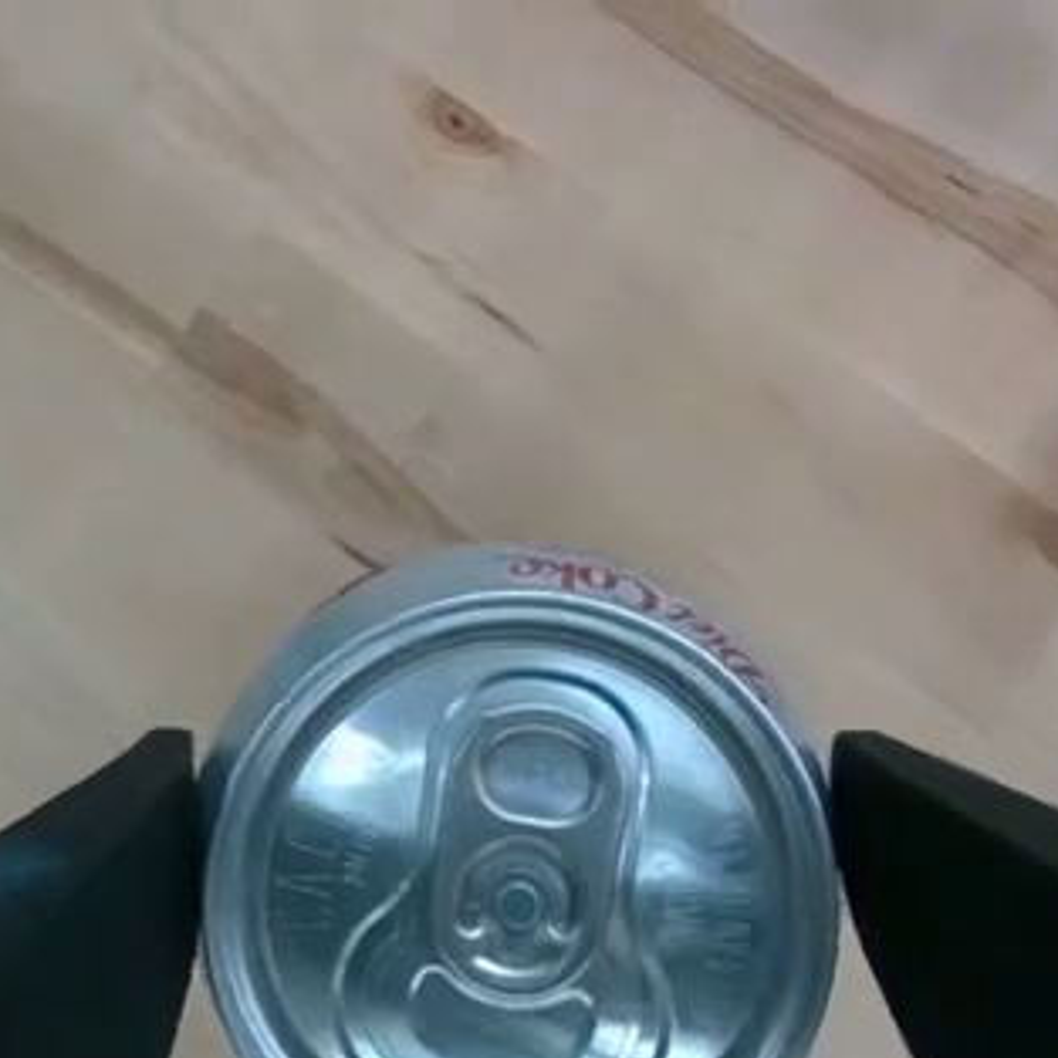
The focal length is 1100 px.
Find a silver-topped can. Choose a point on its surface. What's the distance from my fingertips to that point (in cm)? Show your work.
Where the fingertips would meet: pixel (552, 787), depth ≈ 10.9 cm
Silver-topped can: pixel (525, 894), depth ≈ 9.6 cm
Ahead = object depth - fingertip depth = 9.6 - 10.9 = -1.3 cm
Right of the fingertips ≈ -0.4 cm
Down from the fingertips ≈ 0.7 cm
Distance = √(ahead² + right² + down²) = √((-1.3)² + (-0.4)² + 0.7²) = 1.5 cm
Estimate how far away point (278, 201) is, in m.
0.22
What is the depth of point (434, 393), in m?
0.22
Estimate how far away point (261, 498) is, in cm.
22.0
